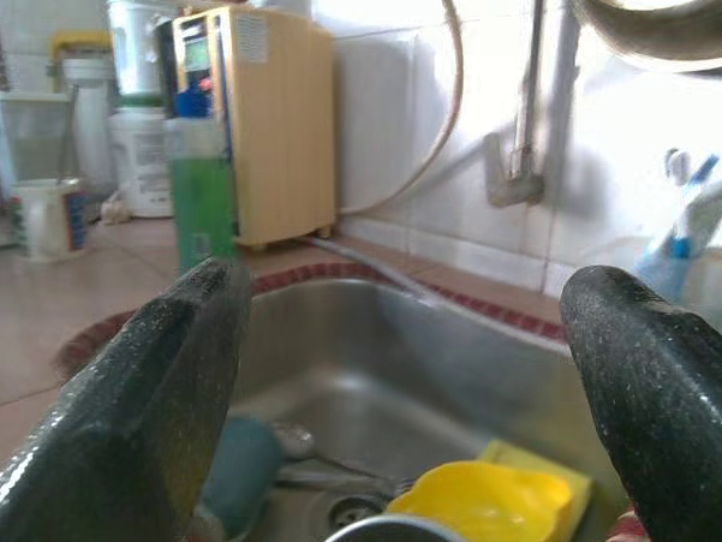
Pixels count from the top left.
- further back: the point at (83, 349) or the point at (357, 227): the point at (357, 227)
- the point at (559, 106) camera distance: 46.3 cm
- viewer distance to the point at (45, 301): 48.4 cm
- the point at (161, 112) distance from viewpoint: 77.1 cm
- the point at (612, 167) observed depth: 44.2 cm
- true distance the point at (45, 301) to the point at (589, 400): 53.2 cm
